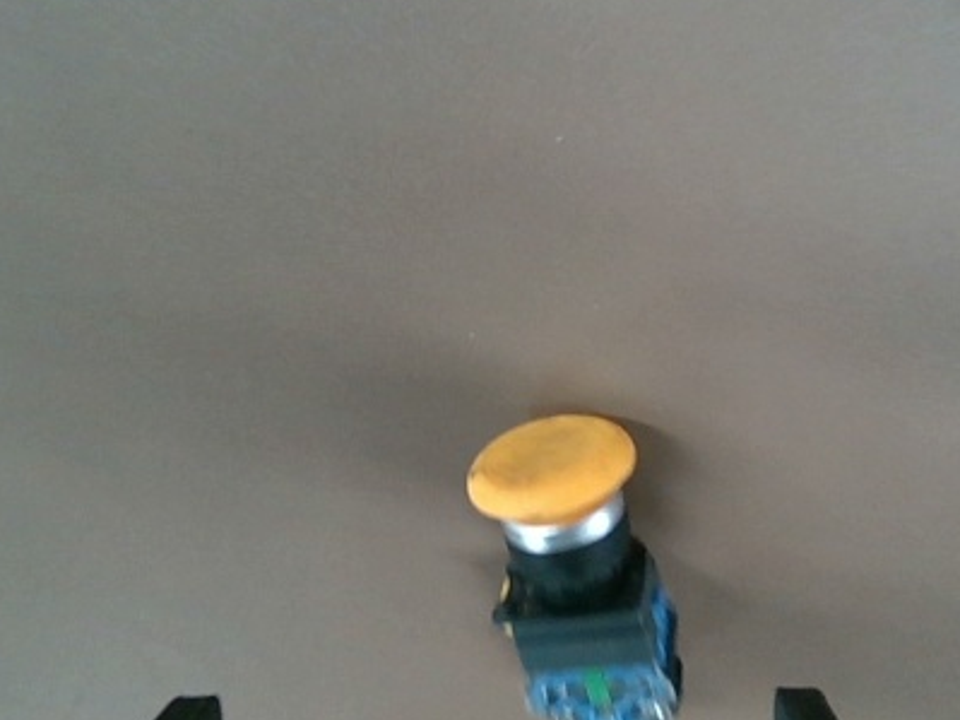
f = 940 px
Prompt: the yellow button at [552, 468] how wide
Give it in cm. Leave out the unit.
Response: 3.8

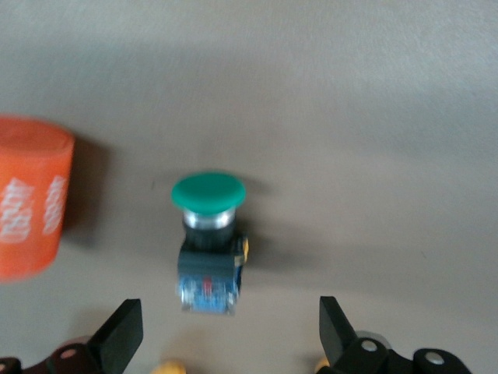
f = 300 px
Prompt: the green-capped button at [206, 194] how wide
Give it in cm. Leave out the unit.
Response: 3.9

